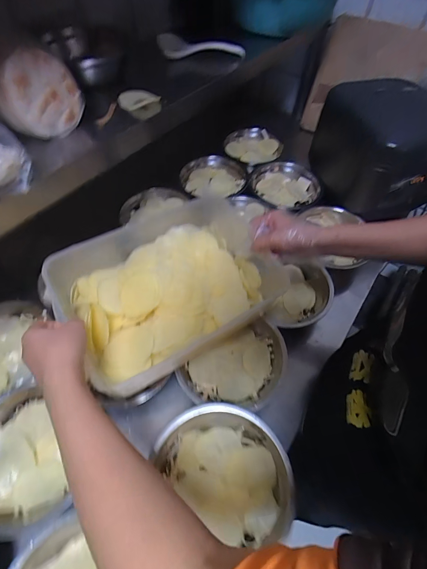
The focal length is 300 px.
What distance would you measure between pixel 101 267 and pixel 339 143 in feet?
2.329

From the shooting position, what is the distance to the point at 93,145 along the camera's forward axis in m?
0.498

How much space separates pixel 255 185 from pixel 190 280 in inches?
17.92

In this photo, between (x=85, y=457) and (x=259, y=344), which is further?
(x=259, y=344)

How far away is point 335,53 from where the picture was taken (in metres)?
0.877

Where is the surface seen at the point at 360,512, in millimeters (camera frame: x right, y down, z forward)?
(215, 335, 437)

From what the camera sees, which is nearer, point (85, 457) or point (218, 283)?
point (85, 457)

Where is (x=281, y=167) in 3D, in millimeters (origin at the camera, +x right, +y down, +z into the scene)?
(189, -326, 826)

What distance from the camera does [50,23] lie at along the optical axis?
2.159 feet

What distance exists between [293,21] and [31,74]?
0.612 meters

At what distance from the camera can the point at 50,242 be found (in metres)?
0.800

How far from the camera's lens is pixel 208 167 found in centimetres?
85.5

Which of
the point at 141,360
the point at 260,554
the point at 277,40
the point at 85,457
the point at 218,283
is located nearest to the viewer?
the point at 260,554

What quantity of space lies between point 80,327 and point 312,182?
2.239 ft

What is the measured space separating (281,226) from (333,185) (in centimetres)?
51.2

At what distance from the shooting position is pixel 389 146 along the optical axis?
600mm

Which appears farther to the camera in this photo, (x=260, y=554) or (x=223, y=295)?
(x=223, y=295)

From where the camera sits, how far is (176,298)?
1.464 ft

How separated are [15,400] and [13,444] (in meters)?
0.065

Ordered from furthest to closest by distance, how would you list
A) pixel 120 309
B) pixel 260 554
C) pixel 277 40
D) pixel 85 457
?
pixel 277 40 → pixel 120 309 → pixel 85 457 → pixel 260 554

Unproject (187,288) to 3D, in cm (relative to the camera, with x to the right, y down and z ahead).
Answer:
(-4.0, 0.6, 46.6)

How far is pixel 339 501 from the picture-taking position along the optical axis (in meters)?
0.454

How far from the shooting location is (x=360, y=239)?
0.429m
